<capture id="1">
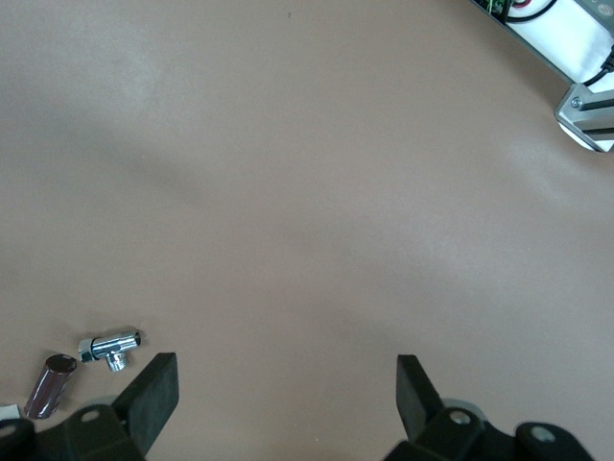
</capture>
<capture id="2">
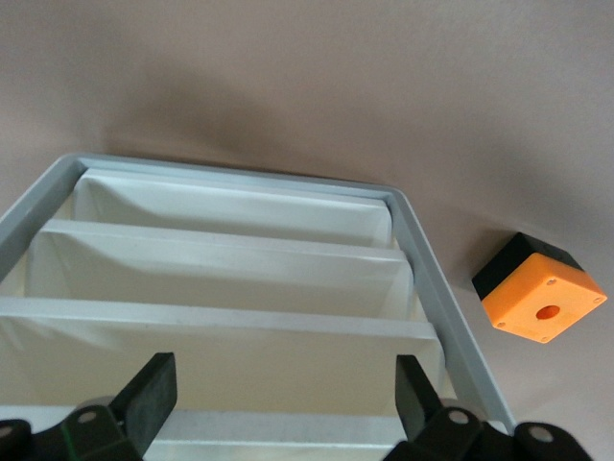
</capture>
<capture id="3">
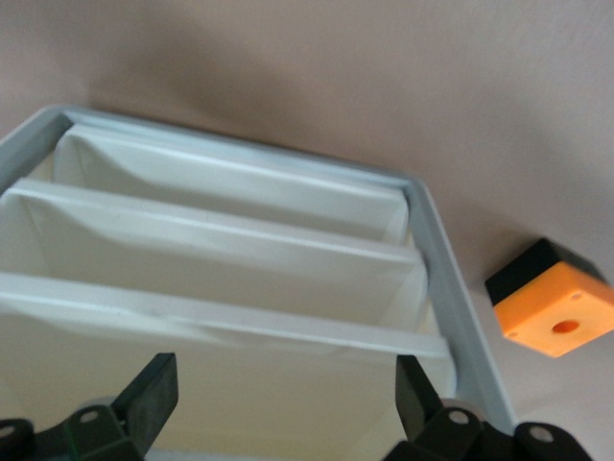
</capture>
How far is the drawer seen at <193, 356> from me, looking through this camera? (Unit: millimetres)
Approximately 196 mm.
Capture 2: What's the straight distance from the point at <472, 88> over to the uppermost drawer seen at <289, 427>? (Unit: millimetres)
Approximately 268 mm.
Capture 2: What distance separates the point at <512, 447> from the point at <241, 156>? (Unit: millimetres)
Approximately 275 mm.
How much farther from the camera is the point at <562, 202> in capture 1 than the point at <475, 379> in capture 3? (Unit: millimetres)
245 mm.
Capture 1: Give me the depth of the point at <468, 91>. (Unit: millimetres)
Approximately 396 mm.
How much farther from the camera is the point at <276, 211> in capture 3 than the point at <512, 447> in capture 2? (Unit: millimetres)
202 mm.
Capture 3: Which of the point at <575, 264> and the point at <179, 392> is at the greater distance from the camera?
The point at <575, 264>.
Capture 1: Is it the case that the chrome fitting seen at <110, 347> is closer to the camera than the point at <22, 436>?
No.
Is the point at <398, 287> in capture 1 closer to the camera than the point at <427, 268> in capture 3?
No.
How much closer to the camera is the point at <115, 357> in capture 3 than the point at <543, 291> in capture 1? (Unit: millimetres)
257 mm.
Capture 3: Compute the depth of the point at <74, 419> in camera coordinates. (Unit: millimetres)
Approximately 103 mm.
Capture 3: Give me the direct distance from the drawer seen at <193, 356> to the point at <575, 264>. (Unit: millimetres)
Approximately 327 mm.
